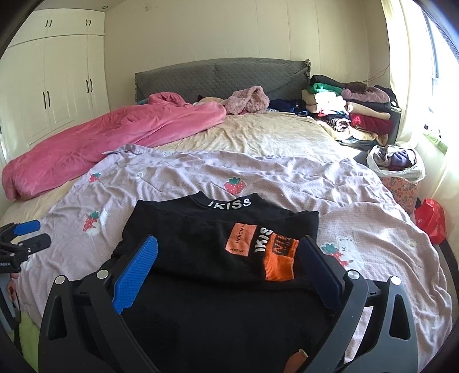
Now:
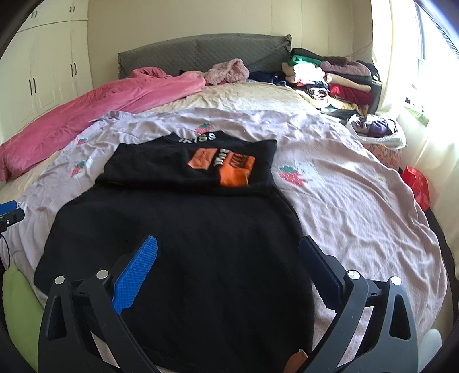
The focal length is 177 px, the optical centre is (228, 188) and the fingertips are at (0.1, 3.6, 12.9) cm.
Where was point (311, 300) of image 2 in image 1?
out of view
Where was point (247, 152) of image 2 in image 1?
[289, 230]
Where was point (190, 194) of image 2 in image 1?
[230, 290]
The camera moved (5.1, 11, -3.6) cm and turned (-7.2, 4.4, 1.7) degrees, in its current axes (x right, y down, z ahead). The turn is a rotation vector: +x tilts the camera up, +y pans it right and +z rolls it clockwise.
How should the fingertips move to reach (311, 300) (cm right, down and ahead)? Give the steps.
In image 1: out of view, so can't triangulate
Depth by eye ≈ 14.1 cm
Right of the camera ≈ 8.7 cm
Down from the camera ≈ 11.6 cm
Offset = (right, down, depth) - fingertips = (8.7, 11.6, 14.1) - (0.1, 3.6, 12.9) = (8.6, 8.0, 1.2) cm
Would the fingertips close on that exact spot? no
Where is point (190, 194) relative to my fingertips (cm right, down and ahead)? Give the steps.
In image 1: (230, 290)
Lens distortion: too large to triangulate
Depth by eye ≈ 28.3 cm
Right of the camera = (x - centre x) · depth / focal length = (190 - 228) · 28.3 / 177 = -6.1 cm
Down from the camera = (y - centre y) · depth / focal length = (194 - 188) · 28.3 / 177 = 1.0 cm
Offset = (right, down, depth) - fingertips = (-6.1, 1.0, 28.3) - (0.1, 3.6, 12.9) = (-6.2, -2.6, 15.4) cm
Would the fingertips close on that exact spot? no
